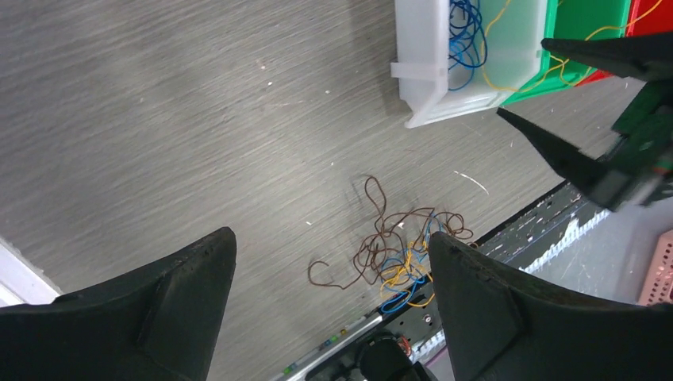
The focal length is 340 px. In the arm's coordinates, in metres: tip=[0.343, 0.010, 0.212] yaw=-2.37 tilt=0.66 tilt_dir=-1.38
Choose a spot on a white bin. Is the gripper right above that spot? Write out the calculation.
White bin: pixel (515, 37)
Going straight down, the gripper lands at: (251, 148)
Offset right in the picture ≈ 0.245 m
Offset up in the picture ≈ 0.099 m
Picture right, in the arm's axes = (cos(yaw), sin(yaw)) = (cos(-2.37), sin(-2.37)) = (-0.717, -0.697)
Picture up, in the arm's axes = (-sin(yaw), cos(yaw)) = (0.697, -0.717)
Move = offset right · picture right + offset up · picture up = 0.245 · (-0.717, -0.697) + 0.099 · (0.697, -0.717) = (-0.107, -0.242) m
Goal = tip + move = (0.343, 0.010) + (-0.107, -0.242) = (0.236, -0.232) m
Length of the move = √((-0.107)² + (-0.242)²) = 0.265 m
Lined up (within 0.02 m)? 0.265 ≥ 0.02, so no
